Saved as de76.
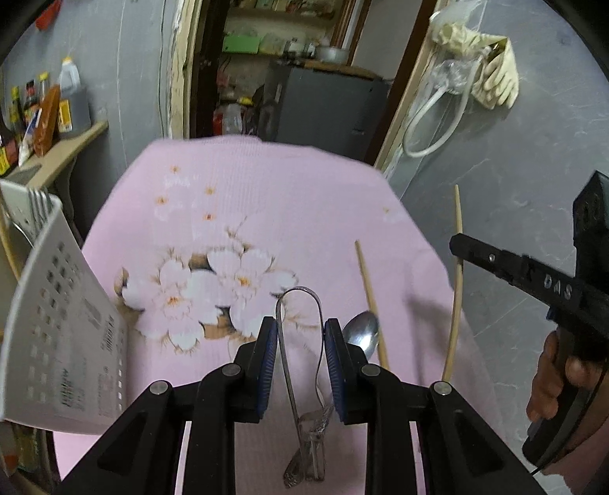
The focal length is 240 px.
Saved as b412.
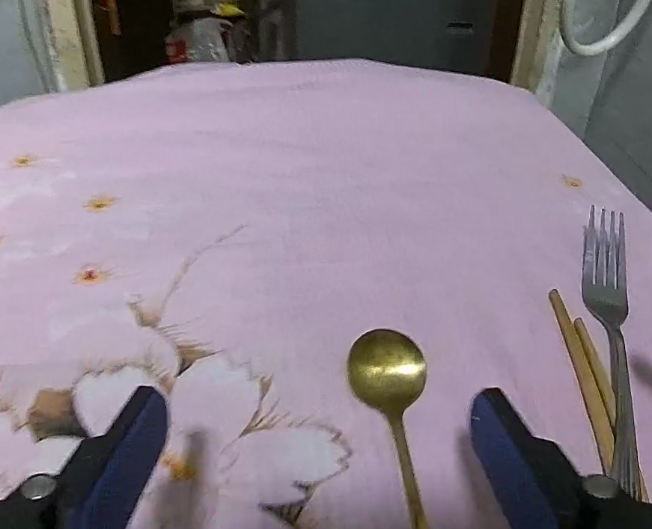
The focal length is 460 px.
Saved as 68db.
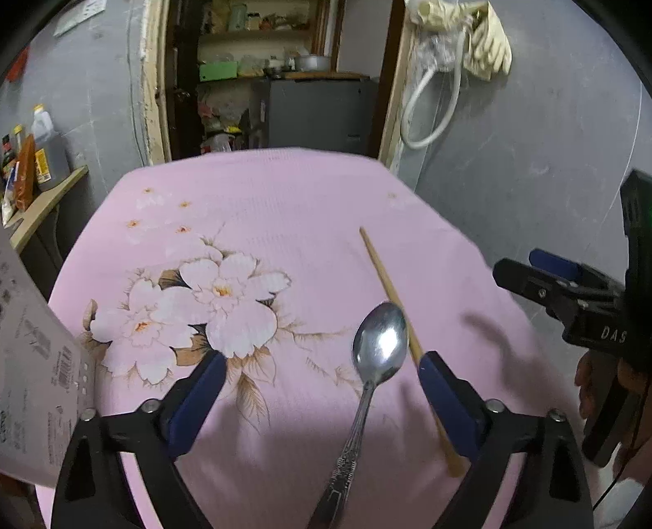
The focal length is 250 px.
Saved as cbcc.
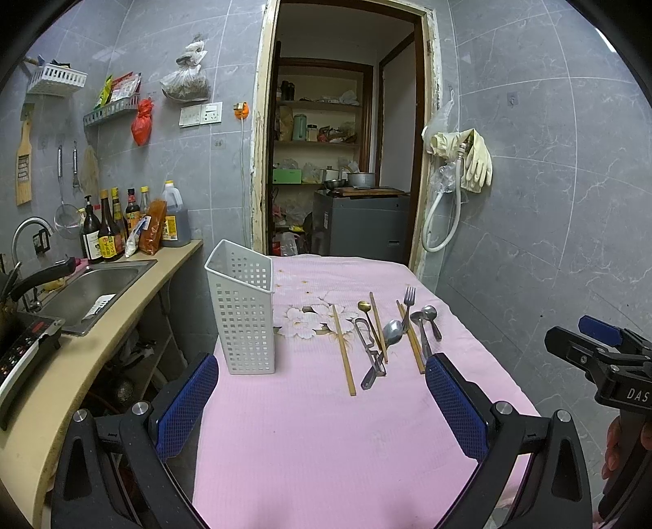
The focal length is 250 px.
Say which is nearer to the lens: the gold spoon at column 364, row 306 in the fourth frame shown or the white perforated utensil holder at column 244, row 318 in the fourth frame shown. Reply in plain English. Measured from the camera, the closer of the gold spoon at column 364, row 306 in the fourth frame shown and the white perforated utensil holder at column 244, row 318 in the fourth frame shown is the white perforated utensil holder.
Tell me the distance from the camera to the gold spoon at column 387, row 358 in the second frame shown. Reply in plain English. The photo places the gold spoon at column 387, row 358 in the second frame shown at a depth of 15.3 centimeters.
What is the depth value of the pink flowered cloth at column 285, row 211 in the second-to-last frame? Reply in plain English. The distance between the camera and the pink flowered cloth at column 285, row 211 in the second-to-last frame comes out to 27.1 centimeters.
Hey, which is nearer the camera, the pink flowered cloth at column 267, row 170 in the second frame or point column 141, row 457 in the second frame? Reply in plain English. Between the pink flowered cloth at column 267, row 170 in the second frame and point column 141, row 457 in the second frame, the one that comes first in depth is point column 141, row 457 in the second frame.
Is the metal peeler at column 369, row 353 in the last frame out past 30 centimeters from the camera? Yes.
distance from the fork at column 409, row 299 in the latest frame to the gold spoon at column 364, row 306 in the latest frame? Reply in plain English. Measured in 3D, the distance from the fork at column 409, row 299 in the latest frame to the gold spoon at column 364, row 306 in the latest frame is 12.6 centimeters.
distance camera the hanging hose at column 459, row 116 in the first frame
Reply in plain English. The hanging hose at column 459, row 116 in the first frame has a depth from the camera of 53.2 centimeters.
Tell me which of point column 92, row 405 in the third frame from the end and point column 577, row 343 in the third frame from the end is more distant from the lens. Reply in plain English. Depth comparison of point column 92, row 405 in the third frame from the end and point column 577, row 343 in the third frame from the end: the farther is point column 577, row 343 in the third frame from the end.
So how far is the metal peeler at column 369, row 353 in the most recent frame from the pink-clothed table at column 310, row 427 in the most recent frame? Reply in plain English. The metal peeler at column 369, row 353 in the most recent frame and the pink-clothed table at column 310, row 427 in the most recent frame are 16.8 centimeters apart.
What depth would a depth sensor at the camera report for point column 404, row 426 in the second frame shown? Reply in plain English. Point column 404, row 426 in the second frame shown has a depth from the camera of 14.4 centimeters.
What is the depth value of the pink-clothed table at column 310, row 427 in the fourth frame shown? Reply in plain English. Judging by eye, the pink-clothed table at column 310, row 427 in the fourth frame shown is 26.5 centimeters from the camera.
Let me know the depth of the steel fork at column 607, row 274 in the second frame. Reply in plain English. The steel fork at column 607, row 274 in the second frame lies at roughly 19.7 centimeters from the camera.
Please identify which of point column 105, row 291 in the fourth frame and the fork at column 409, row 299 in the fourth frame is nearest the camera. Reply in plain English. Weighing point column 105, row 291 in the fourth frame against the fork at column 409, row 299 in the fourth frame for camera distance, the nearer is the fork at column 409, row 299 in the fourth frame.
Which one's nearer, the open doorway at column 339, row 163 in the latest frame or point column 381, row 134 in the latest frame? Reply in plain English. Out of the open doorway at column 339, row 163 in the latest frame and point column 381, row 134 in the latest frame, closest to the camera is point column 381, row 134 in the latest frame.
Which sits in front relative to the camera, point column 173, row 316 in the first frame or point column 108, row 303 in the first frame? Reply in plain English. Looking at point column 173, row 316 in the first frame and point column 108, row 303 in the first frame, the camera sits closer to point column 108, row 303 in the first frame.
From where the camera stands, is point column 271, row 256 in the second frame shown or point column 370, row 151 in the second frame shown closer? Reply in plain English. Of point column 370, row 151 in the second frame shown and point column 271, row 256 in the second frame shown, the one nearer the lens is point column 271, row 256 in the second frame shown.
